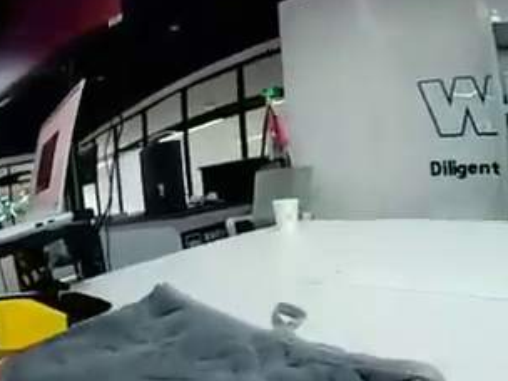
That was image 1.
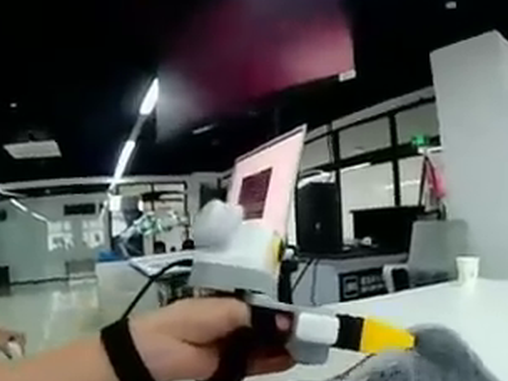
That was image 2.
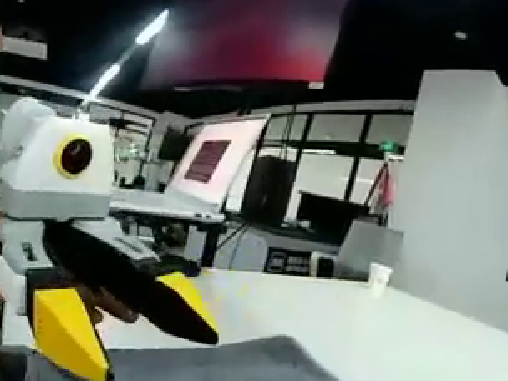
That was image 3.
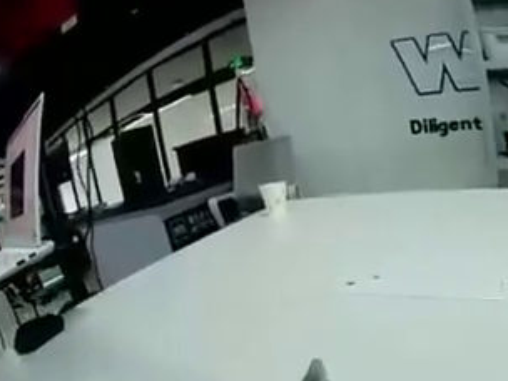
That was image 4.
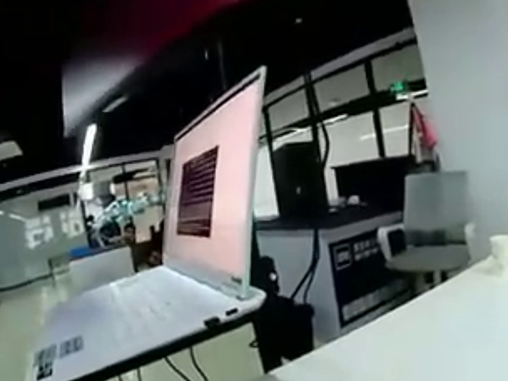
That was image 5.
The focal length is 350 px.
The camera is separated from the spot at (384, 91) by 3.57 metres.
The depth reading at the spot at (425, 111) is 2.46 metres.
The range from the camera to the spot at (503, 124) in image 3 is 2.34 metres.
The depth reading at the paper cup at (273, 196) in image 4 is 0.91 metres.
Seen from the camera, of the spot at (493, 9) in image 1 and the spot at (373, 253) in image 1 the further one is the spot at (493, 9) in image 1.
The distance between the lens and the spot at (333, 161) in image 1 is 2.79 metres.
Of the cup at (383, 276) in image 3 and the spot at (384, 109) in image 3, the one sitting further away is the spot at (384, 109) in image 3.
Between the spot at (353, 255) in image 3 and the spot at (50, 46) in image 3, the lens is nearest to the spot at (353, 255) in image 3.
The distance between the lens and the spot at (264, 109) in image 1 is 3.93 metres.
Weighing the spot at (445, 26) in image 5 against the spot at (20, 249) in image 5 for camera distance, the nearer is the spot at (445, 26) in image 5.
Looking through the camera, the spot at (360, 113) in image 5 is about 3.89 metres away.
